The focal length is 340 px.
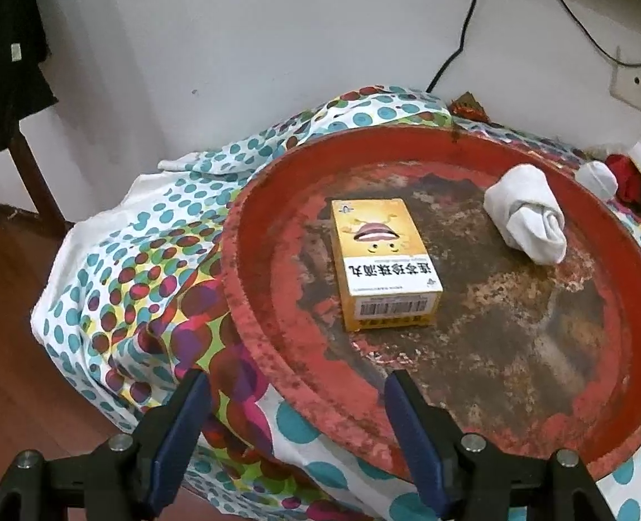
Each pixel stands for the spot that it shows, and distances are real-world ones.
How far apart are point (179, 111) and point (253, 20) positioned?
0.27 m

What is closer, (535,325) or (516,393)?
(516,393)

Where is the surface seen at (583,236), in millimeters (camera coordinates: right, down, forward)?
(246, -27, 250)

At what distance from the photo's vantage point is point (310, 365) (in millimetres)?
171

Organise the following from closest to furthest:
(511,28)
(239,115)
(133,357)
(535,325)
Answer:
(535,325)
(133,357)
(511,28)
(239,115)

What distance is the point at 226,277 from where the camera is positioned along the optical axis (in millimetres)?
169

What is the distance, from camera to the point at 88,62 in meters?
0.61

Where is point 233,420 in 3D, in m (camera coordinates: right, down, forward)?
(-0.047, 0.087, 0.167)

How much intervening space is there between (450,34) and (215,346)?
0.50 metres

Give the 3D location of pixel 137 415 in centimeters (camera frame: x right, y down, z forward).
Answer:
(-22.2, 18.8, 34.5)

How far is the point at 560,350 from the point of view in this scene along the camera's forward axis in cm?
17.2

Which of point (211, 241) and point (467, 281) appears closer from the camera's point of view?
point (467, 281)

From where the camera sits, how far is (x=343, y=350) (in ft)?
0.58

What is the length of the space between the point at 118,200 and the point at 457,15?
100.2 cm

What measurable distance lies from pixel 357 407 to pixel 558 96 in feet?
1.72

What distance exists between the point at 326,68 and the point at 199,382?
1.759ft

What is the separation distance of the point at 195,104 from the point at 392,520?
72.9 centimetres

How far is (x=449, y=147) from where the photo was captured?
320 mm

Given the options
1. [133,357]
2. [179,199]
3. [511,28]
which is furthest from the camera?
[179,199]

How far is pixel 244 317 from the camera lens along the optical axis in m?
0.15

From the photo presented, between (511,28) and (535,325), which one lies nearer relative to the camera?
(535,325)

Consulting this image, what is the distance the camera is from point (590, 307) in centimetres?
19.5

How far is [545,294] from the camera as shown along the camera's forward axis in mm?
206
